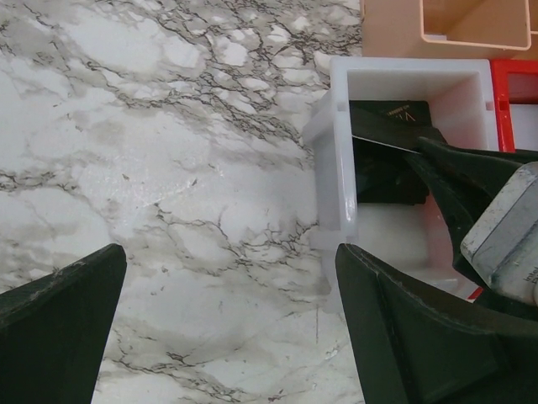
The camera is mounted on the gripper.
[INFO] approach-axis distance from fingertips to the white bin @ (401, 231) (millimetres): 106
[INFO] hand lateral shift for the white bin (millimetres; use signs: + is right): 142
